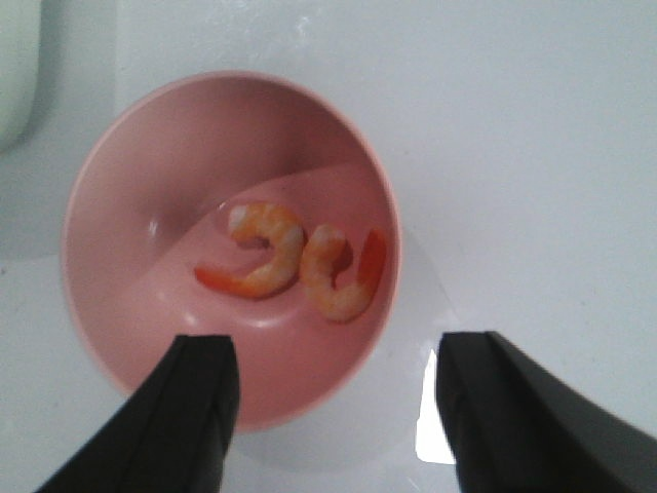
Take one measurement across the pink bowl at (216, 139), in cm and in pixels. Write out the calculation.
Real size ≈ 13.3 cm
Edge pixels: (72, 191), (392, 299)
Size in pixels = √((392 - 72)² + (299 - 191)²) = 338 px
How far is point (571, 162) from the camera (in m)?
0.240
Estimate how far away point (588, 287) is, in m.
0.237
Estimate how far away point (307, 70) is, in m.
0.254
